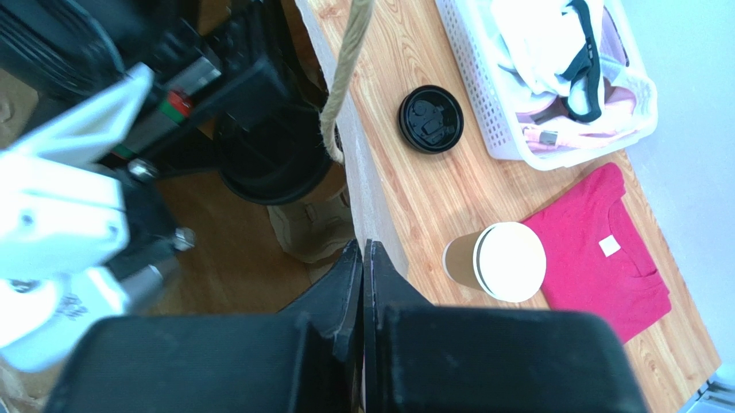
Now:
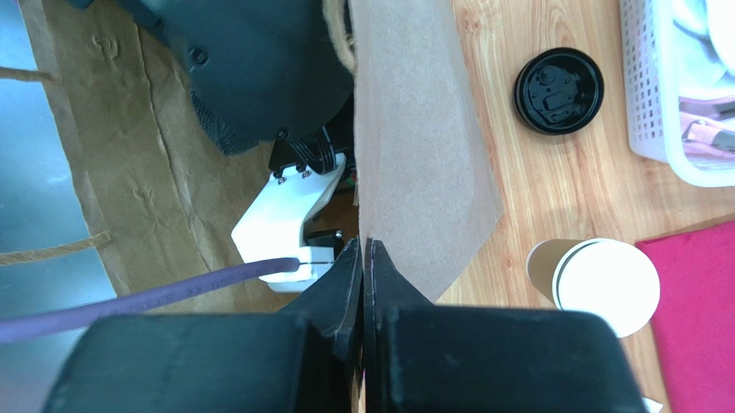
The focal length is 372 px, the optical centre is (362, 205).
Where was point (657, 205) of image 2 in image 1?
[517, 194]
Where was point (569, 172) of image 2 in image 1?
[454, 181]
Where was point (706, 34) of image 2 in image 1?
[514, 68]
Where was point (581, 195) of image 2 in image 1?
[467, 198]
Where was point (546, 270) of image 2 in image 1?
[465, 260]
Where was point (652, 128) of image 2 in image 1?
[502, 136]
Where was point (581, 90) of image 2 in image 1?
[446, 117]
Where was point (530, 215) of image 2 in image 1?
[435, 222]
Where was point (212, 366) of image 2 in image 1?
on the gripper
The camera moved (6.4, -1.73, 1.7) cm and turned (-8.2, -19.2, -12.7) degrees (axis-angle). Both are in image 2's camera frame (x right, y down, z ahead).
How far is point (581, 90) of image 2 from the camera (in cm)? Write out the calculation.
In image 1: (446, 117)
Lens distortion: small
With the camera's turn undone = (446, 117) rotated by (8.2, 19.2, 12.7) degrees = (630, 80)
Shift in x = 630 - 581 = 49 px
Pixels from centre = 630 - 362 = 268 px
Depth = (focal length × move right - pixels from centre × move ahead) / shift = (372 × 6.4 - 268 × 1.7) / 49 = (2380.8 - 455.6) / 49 = 1925.2 / 49 = 39.3 cm
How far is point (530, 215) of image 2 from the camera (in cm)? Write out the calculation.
In image 1: (435, 222)
Lens distortion: small
With the camera's turn undone = (435, 222) rotated by (8.2, 19.2, 12.7) degrees = (578, 200)
Shift in x = 578 - 530 = 48 px
Pixels from centre = 578 - 362 = 216 px
Depth = (focal length × move right - pixels from centre × move ahead) / shift = (372 × 6.4 - 216 × 1.7) / 48 = (2380.8 - 367.2) / 48 = 2013.6 / 48 = 41.9 cm
